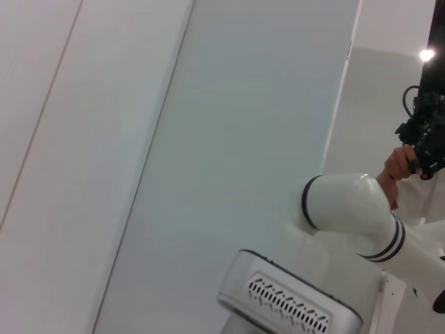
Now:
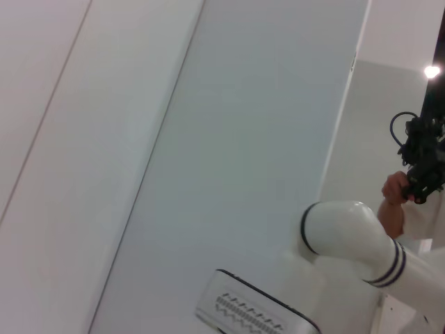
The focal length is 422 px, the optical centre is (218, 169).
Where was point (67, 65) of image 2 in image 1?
[59, 66]
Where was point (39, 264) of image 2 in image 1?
[40, 267]
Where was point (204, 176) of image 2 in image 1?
[203, 172]
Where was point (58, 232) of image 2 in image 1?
[58, 234]
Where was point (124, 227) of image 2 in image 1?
[124, 225]
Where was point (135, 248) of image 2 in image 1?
[136, 246]
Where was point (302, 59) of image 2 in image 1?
[296, 50]
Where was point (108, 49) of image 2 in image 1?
[101, 48]
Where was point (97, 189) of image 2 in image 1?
[95, 190]
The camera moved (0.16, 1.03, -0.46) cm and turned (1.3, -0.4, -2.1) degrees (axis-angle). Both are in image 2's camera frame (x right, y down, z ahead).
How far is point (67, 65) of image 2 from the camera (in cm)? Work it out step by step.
Match in image 1: (59, 66)
Lens distortion: small
Corrected for the turn = (59, 66) rotated by (-1.3, 0.4, 2.1) degrees = (67, 71)
Disparity in y = 71 - 65 = 6 px, too small to triangulate
Estimated depth ~ 63.1 cm
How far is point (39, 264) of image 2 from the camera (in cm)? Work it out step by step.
Match in image 1: (40, 267)
Lens distortion: small
Corrected for the turn = (40, 267) rotated by (-1.3, 0.4, 2.1) degrees = (39, 270)
Disparity in y = 270 - 264 = 6 px, too small to triangulate
Estimated depth ~ 67.9 cm
